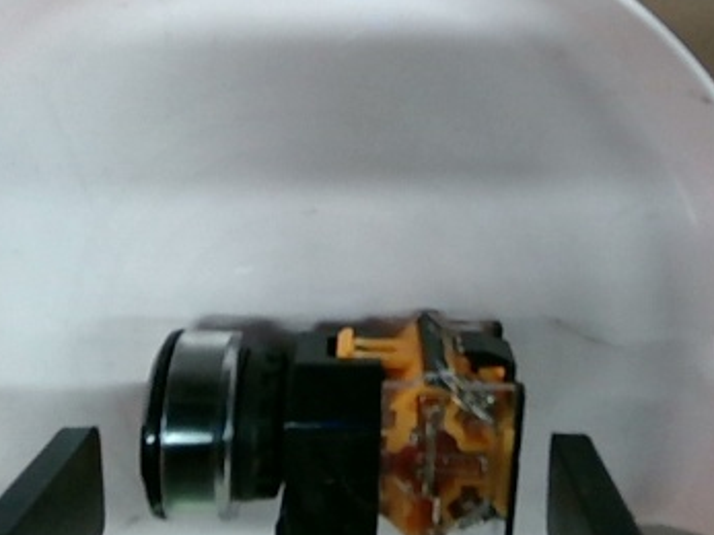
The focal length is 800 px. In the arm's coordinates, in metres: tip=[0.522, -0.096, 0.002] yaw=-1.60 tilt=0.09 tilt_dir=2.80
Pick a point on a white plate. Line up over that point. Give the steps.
White plate: pixel (250, 95)
Going straight down, the gripper lands at: (333, 456)
Gap right in the image ≈ -0.015 m
Gap up in the image ≈ 0.074 m
Image right, in the arm's axes = (cos(yaw), sin(yaw)) = (cos(-1.60), sin(-1.60)) = (-0.029, -1.000)
Image up, in the arm's axes = (-sin(yaw), cos(yaw)) = (1.000, -0.029)
Move = gap right × image right + gap up × image up = -0.015 × (-0.029, -1.000) + 0.074 × (1.000, -0.029) = (0.074, 0.013) m
Goal = tip + move = (0.522, -0.096) + (0.074, 0.013) = (0.596, -0.083) m
Distance to move = √(0.074² + 0.013²) = 0.075 m
Already lined up (within 0.02 m)? 0.075 ≥ 0.02, so no
